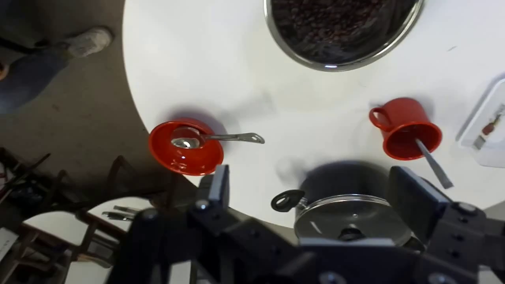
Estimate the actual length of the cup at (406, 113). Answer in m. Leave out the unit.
0.116
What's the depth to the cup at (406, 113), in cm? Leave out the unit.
47.6
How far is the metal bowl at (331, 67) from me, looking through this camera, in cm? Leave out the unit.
43.9
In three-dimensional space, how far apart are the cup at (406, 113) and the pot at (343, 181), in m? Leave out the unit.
0.182
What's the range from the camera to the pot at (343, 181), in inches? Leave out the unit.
23.1
